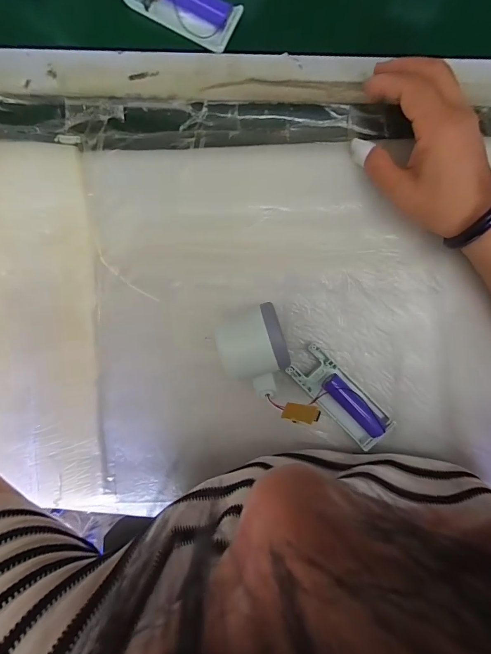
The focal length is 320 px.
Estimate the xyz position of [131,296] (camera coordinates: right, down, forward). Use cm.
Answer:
(-11.1, -2.9, 30.9)

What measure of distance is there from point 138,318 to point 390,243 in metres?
0.243

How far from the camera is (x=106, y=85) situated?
11.62 inches

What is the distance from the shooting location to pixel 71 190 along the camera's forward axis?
0.974 ft

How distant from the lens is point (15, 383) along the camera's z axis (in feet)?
1.003

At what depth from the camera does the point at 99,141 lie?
29.6cm

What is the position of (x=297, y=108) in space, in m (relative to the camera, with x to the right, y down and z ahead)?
(0.046, -0.196, 0.287)

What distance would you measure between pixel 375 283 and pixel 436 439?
160 millimetres

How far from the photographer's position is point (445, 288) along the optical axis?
282mm

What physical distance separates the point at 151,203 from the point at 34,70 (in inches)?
6.57

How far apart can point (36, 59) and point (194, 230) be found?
0.216 metres

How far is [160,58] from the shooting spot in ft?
0.964

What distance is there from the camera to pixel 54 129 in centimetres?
30.0

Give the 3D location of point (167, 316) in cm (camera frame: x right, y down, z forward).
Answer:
(-7.6, -1.1, 31.3)

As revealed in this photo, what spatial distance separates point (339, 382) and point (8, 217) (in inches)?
13.53

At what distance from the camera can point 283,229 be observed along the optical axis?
11.66 inches

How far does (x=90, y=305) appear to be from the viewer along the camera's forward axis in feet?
1.004

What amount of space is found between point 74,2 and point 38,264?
0.272m

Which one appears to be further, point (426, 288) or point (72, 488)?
point (72, 488)

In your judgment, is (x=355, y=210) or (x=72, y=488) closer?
(x=355, y=210)
